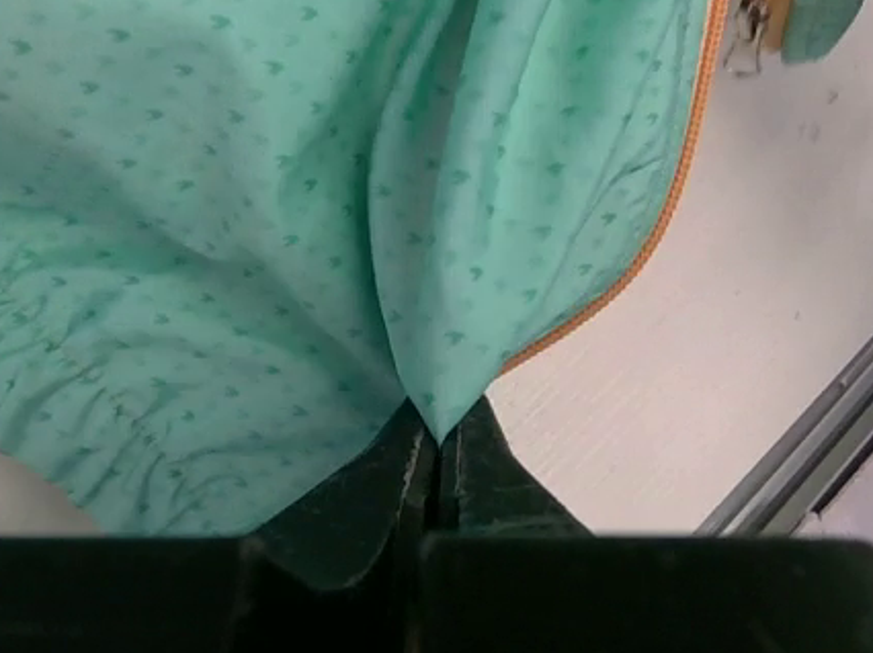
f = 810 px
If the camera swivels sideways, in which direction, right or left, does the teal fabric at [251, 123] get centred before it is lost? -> left
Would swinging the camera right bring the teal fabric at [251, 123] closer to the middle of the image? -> no
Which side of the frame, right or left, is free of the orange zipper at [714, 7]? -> left
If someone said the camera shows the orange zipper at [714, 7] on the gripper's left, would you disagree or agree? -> disagree
